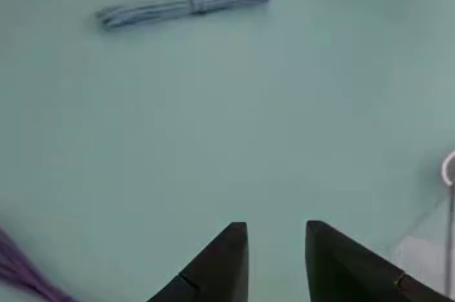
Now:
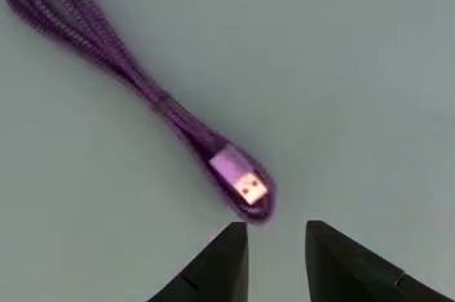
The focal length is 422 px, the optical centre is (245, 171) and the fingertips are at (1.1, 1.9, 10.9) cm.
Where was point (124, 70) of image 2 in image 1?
[36, 286]
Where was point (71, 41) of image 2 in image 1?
out of view
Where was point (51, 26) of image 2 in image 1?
out of view
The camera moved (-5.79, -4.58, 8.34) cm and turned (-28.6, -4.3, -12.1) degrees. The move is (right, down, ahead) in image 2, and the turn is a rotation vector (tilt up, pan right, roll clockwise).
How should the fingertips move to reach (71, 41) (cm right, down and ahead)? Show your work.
In image 1: out of view, so can't triangulate
Estimated depth ≈ 19.3 cm
Right of the camera = (x - centre x) × depth / focal length = (71 - 245) × 19.3 / 422 = -8.0 cm
Down from the camera = (y - centre y) × depth / focal length = (41 - 171) × 19.3 / 422 = -5.9 cm
Offset = (right, down, depth) - fingertips = (-8.0, -5.9, 19.3) - (1.1, 1.9, 10.9) = (-9.1, -7.8, 8.4) cm
Would closing now pinch that exact spot? no
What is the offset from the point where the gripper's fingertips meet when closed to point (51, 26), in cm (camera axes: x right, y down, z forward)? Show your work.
In image 1: out of view, so can't triangulate
Estimated depth ≈ 19.0 cm
Right of the camera ≈ -8.9 cm
Down from the camera ≈ -6.6 cm
Offset = (right, down, depth) - fingertips = (-8.9, -6.6, 19.0) - (1.1, 1.9, 10.9) = (-10.0, -8.5, 8.1) cm
Would closing now pinch that exact spot? no
